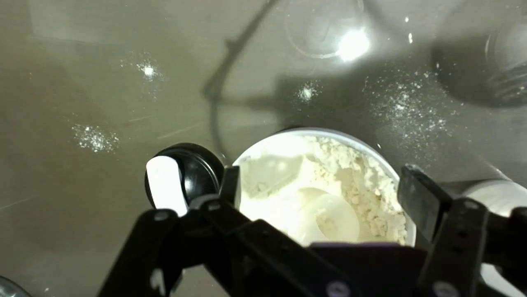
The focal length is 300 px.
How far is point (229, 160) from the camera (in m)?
0.33
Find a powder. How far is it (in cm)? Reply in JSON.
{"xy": [288, 177], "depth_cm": 27.6}
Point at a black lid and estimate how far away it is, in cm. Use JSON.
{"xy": [200, 164], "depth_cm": 31.5}
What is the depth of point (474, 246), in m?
0.09
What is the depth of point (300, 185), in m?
0.29
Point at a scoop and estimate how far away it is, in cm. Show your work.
Position in the image: (326, 220)
Edge pixels: (297, 220), (356, 215)
Apparent size = sqrt((356 - 297)^2 + (220 - 215)^2) = 59 px
Physical size ≈ 5.6 cm
Depth = focal length * physical size / apparent size = 300 * 5.6 / 59 = 28.5 cm
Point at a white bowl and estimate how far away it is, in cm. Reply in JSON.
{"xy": [346, 139], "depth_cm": 22.9}
